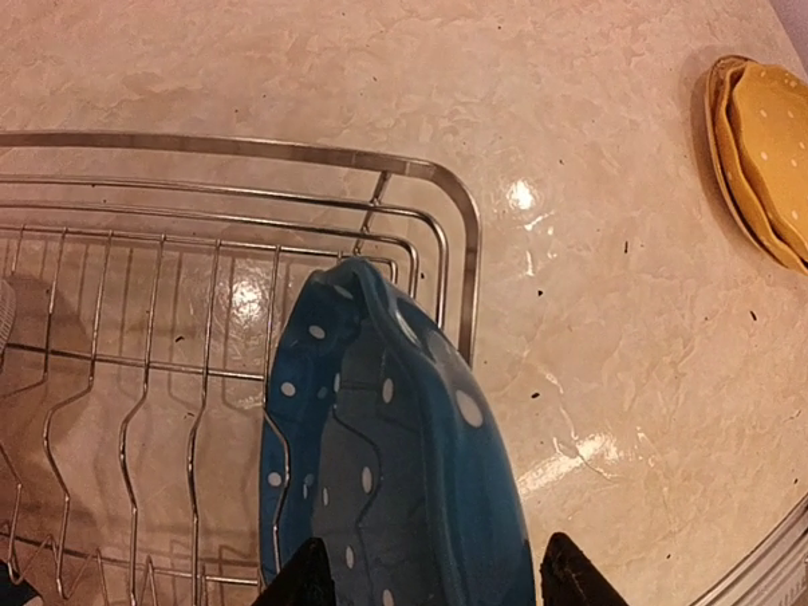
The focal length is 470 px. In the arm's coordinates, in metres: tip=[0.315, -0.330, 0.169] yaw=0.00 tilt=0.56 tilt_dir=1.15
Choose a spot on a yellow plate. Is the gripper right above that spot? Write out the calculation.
Yellow plate: at (796, 148)
Spot straight below the gripper: (436, 557)
Error right in the image ≈ 0.348 m
Error up in the image ≈ 0.202 m
Image right, in the arm's axes = (cos(yaw), sin(yaw)) = (cos(0.00), sin(0.00)) = (1.000, 0.000)
Image up, in the arm's axes = (-sin(yaw), cos(yaw)) = (0.000, 1.000)
Move = error right × image right + error up × image up = 0.348 × (1.000, 0.000) + 0.202 × (0.000, 1.000) = (0.348, 0.202) m
Goal = tip + move = (0.315, -0.330) + (0.348, 0.202) = (0.663, -0.128) m
Length of the move = √(0.348² + 0.202²) = 0.402 m
Lined up (within 0.02 m)? 0.402 ≥ 0.02, so no
